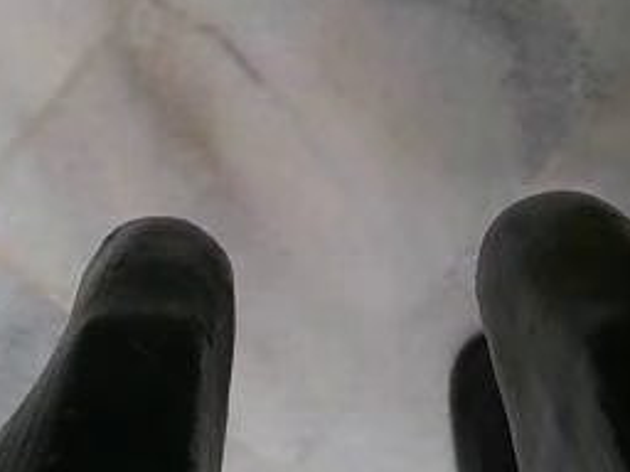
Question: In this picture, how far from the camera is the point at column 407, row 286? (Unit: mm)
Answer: 667 mm

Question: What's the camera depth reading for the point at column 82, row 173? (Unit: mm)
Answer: 683 mm

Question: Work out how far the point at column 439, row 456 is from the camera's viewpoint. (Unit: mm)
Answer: 666 mm

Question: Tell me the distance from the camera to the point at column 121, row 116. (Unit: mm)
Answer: 680 mm

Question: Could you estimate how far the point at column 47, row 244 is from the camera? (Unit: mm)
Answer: 687 mm

